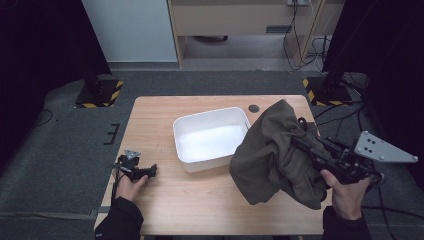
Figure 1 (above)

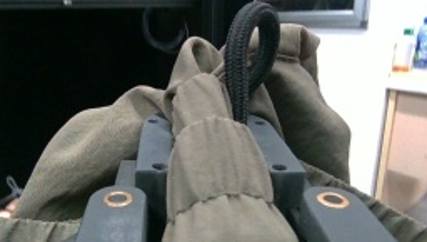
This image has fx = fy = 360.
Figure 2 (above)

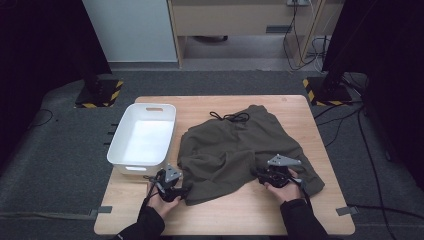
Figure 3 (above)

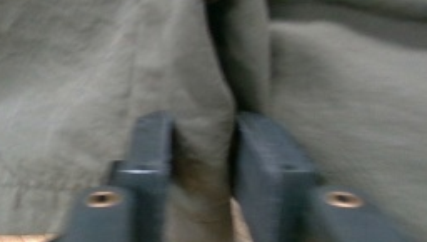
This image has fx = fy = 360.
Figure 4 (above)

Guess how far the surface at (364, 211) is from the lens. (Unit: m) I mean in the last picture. 0.07 m
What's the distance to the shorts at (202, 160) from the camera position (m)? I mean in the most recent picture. 0.11 m
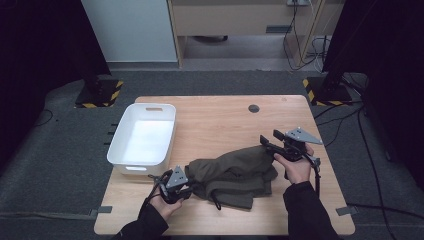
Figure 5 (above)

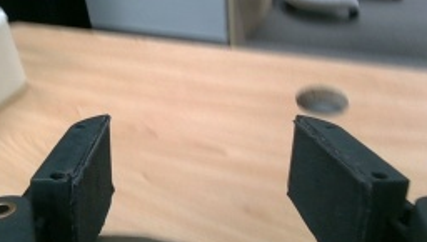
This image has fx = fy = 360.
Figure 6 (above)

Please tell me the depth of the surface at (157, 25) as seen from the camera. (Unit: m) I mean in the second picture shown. 1.69 m
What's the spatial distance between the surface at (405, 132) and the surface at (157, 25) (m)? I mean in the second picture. 1.16 m
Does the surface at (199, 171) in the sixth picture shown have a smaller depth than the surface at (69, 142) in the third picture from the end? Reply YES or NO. NO
